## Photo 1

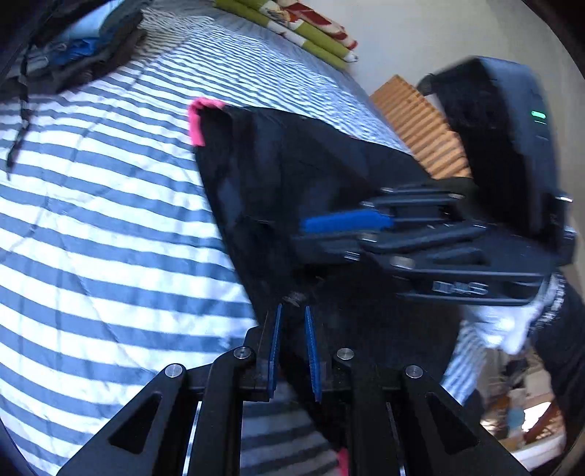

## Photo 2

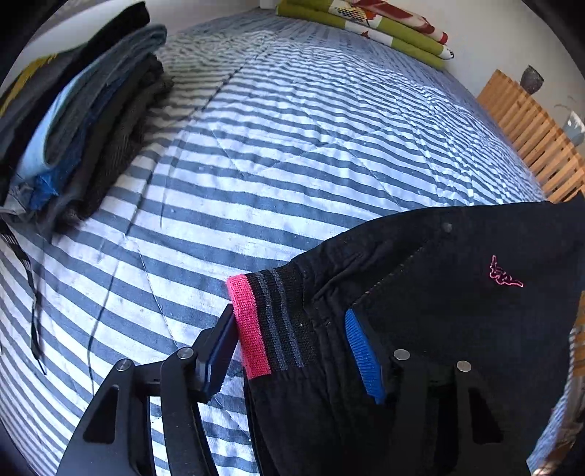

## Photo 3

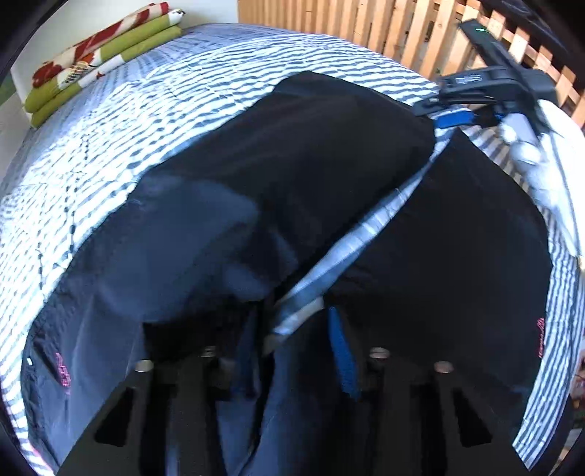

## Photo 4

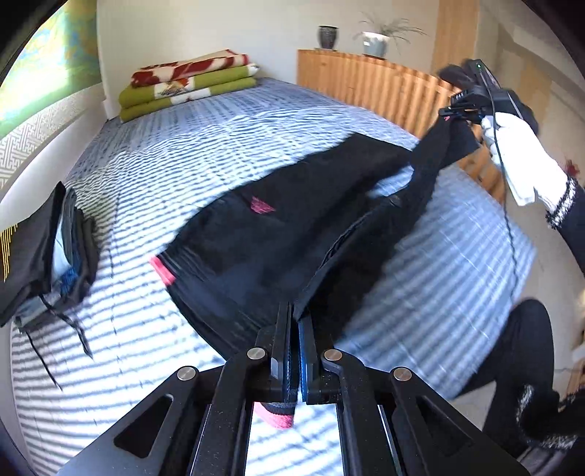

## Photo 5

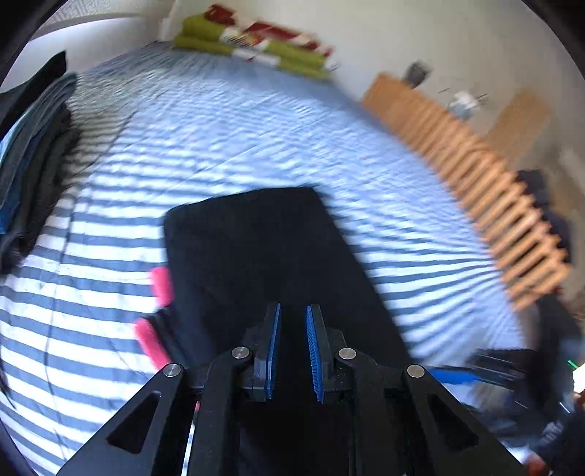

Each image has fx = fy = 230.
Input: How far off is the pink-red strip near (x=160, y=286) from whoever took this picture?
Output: 14.4 centimetres
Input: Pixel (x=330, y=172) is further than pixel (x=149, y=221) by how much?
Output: 18.0 centimetres
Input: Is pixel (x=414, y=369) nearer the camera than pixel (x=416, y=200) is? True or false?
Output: true
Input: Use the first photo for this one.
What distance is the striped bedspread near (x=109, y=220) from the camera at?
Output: 10.9 centimetres
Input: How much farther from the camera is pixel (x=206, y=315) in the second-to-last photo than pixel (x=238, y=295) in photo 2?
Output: 17.4 centimetres
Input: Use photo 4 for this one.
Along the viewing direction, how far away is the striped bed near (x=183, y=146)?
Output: 63.2 centimetres
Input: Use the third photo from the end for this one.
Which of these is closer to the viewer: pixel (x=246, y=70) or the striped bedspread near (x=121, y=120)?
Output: the striped bedspread near (x=121, y=120)
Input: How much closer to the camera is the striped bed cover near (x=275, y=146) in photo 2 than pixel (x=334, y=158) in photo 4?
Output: 36.7 centimetres
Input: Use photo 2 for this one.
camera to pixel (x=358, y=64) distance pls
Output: 35.4 centimetres
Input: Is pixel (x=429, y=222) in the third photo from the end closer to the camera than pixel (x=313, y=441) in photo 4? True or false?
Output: true
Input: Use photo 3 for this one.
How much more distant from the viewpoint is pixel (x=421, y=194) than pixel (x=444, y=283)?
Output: 3.3 centimetres
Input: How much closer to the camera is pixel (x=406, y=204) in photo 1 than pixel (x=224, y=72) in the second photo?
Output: 10.6 centimetres
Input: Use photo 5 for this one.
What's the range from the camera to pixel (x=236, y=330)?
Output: 13.4 centimetres
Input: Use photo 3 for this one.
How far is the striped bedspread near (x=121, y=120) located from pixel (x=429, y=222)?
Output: 44.4 centimetres
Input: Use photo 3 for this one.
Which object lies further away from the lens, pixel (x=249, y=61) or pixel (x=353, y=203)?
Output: pixel (x=249, y=61)
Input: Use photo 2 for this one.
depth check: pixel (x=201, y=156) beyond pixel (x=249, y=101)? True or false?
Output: false
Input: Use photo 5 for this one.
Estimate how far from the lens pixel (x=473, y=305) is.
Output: 32.4 centimetres
